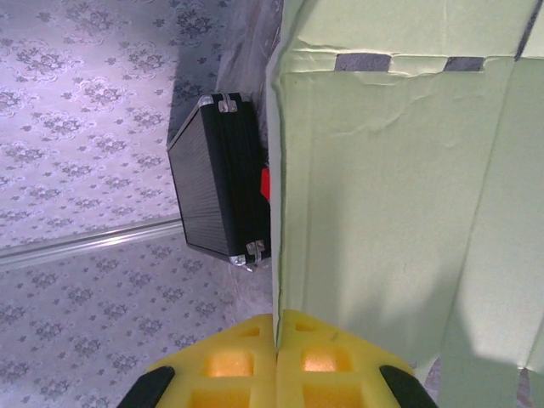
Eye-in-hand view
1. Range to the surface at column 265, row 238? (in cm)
40.2 cm
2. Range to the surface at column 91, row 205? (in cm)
71.5 cm
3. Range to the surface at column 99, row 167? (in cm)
62.8 cm
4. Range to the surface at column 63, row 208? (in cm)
68.9 cm
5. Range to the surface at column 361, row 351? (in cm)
6.9 cm
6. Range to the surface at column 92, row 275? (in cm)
78.0 cm
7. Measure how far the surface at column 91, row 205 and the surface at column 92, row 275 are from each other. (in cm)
18.3 cm
